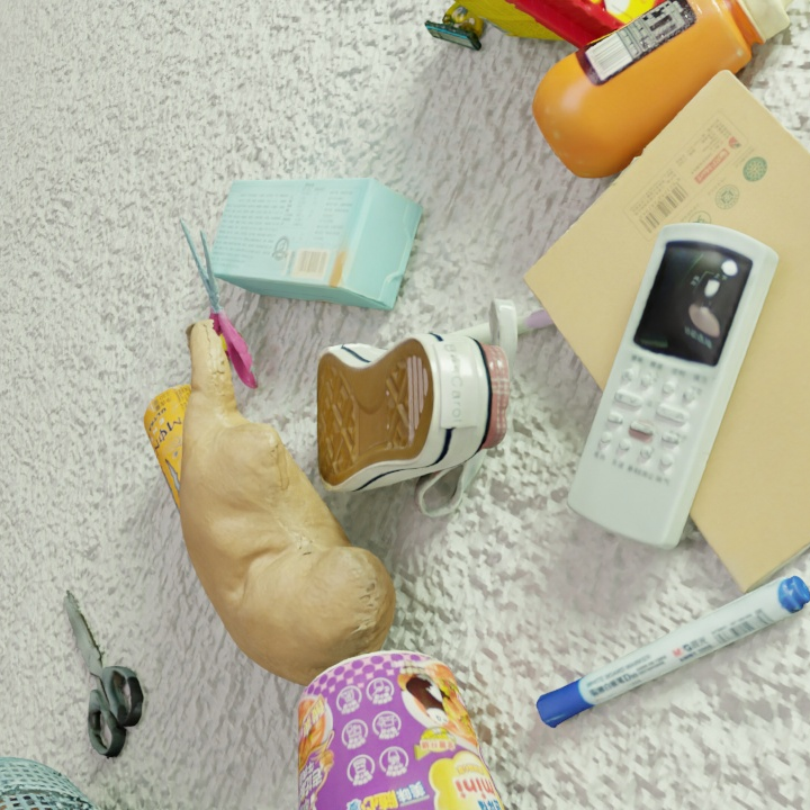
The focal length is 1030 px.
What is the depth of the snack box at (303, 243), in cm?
72.1
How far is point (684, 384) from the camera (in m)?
0.470
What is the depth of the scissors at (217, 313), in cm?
76.3
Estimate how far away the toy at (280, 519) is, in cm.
60.6
